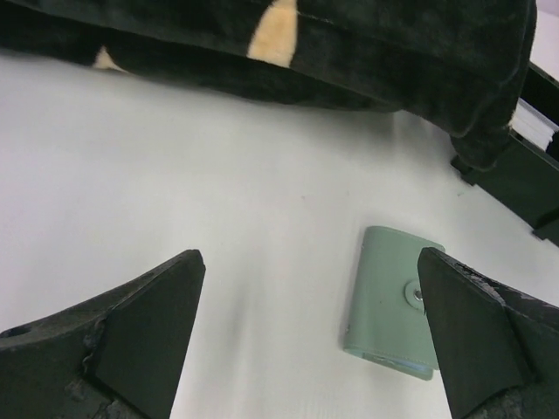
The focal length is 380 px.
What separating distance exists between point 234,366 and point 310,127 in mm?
224

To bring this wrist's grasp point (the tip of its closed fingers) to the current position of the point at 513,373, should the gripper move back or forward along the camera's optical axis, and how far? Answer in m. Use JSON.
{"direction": "back", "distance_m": 0.074}

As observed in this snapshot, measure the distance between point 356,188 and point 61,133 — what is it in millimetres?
249

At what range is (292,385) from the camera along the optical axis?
26.2 centimetres

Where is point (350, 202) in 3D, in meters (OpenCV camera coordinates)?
(0.065, -0.007, 0.339)

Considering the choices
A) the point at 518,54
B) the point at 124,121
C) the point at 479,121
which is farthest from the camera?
the point at 124,121

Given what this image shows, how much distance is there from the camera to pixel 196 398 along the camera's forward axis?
0.249m

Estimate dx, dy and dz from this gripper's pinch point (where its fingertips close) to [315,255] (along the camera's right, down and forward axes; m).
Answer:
(0.018, 0.019, 0.161)

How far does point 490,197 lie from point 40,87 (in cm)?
42.7

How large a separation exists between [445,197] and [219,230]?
0.727 feet

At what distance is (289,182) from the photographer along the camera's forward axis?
1.100ft

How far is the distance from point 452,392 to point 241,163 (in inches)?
10.18

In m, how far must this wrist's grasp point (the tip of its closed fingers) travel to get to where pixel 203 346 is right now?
0.152

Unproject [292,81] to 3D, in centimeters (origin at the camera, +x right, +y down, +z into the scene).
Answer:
(1.1, -10.6, 31.2)

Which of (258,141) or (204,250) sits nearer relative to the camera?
(204,250)

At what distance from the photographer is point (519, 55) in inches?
9.87

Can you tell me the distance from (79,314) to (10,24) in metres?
0.303

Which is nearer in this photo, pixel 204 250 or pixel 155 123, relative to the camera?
pixel 204 250

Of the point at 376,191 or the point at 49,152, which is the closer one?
the point at 49,152

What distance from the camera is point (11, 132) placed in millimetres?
308

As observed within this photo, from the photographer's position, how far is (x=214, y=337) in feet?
0.880

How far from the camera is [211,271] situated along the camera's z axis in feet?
0.946

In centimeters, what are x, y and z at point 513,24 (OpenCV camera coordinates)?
(15.3, -12.2, 23.2)

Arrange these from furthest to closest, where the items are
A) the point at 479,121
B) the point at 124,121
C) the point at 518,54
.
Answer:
the point at 124,121 > the point at 479,121 > the point at 518,54

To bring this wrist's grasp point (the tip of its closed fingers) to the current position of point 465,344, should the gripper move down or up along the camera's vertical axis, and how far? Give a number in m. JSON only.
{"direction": "down", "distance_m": 0.019}

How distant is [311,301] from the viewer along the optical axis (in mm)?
291

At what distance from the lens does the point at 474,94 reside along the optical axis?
255 millimetres
